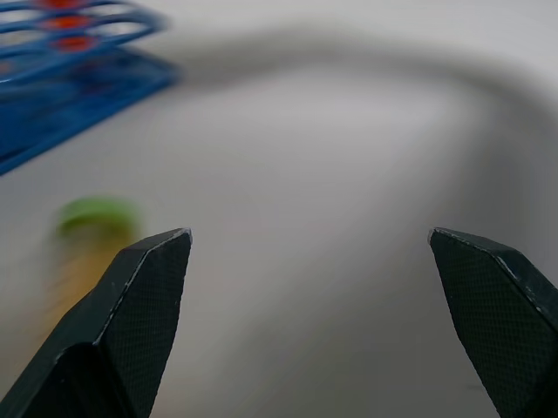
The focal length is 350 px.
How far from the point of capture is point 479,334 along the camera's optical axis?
0.077 meters

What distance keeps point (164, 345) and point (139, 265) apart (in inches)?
0.87

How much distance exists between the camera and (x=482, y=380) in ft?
0.248

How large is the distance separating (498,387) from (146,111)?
24.4cm

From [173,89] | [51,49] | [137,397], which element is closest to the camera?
[137,397]

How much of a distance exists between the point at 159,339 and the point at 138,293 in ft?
0.050

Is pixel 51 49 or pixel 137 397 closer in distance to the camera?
pixel 137 397

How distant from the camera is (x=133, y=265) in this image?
0.225 ft

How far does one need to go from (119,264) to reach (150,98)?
0.214 meters

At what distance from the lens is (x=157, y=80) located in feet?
0.849

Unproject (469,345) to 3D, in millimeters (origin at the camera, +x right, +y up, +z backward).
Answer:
(45, -32, -81)

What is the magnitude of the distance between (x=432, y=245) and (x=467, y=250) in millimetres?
21

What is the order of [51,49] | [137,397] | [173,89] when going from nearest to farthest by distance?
[137,397] → [51,49] → [173,89]

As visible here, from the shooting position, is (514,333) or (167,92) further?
(167,92)

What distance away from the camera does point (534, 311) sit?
2.40 inches

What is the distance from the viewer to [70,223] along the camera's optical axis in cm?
13.5

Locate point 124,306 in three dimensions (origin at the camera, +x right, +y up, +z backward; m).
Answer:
(-0.028, -0.017, -0.061)

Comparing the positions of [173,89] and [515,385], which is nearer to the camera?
[515,385]

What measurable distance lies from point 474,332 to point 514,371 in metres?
0.014

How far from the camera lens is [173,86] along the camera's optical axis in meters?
0.264

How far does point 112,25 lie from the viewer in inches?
9.01

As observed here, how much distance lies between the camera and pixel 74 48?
208mm

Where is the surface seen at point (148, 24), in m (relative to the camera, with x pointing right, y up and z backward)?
(-0.089, 0.126, -0.234)
